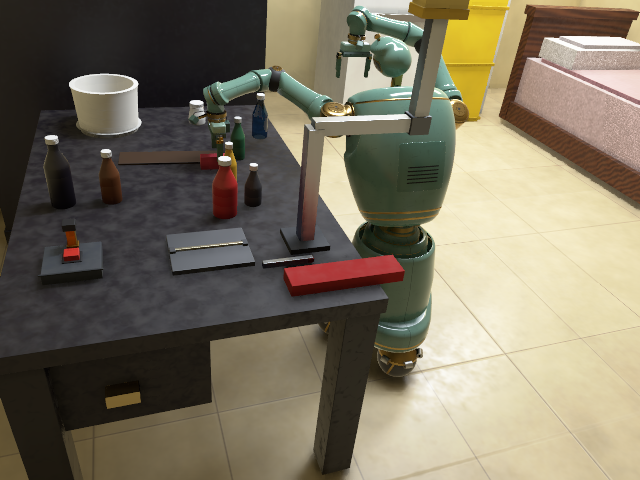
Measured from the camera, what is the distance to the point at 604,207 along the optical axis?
3647mm

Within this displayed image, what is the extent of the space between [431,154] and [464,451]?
1.06 m

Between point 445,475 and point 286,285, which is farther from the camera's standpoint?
point 445,475

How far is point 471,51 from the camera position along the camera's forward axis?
446.6cm

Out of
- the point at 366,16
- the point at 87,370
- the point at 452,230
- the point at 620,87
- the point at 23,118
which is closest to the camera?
the point at 87,370

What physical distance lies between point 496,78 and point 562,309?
12.492ft

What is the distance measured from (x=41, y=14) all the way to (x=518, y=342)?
2478 millimetres

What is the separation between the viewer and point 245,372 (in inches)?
83.91

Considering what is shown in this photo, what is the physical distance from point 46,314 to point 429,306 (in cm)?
143.1

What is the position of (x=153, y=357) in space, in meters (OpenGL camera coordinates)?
(-0.411, -0.290, -1.321)

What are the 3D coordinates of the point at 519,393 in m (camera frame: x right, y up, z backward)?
(0.808, -0.621, -2.169)

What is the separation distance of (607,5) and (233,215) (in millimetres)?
5268

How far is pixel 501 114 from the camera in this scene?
15.929 feet

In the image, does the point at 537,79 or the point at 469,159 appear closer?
the point at 469,159

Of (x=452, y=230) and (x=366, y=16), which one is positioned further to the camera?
(x=452, y=230)

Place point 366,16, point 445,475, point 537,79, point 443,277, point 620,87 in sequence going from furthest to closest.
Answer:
point 537,79 → point 620,87 → point 443,277 → point 366,16 → point 445,475

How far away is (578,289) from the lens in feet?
9.23

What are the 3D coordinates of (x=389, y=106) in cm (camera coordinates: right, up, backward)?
(23.0, 44.1, -177.0)

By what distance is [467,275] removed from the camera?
9.283 feet

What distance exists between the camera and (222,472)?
1763 mm

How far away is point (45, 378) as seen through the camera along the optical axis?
120.0 centimetres

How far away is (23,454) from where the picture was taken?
1.30m

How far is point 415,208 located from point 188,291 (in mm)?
871
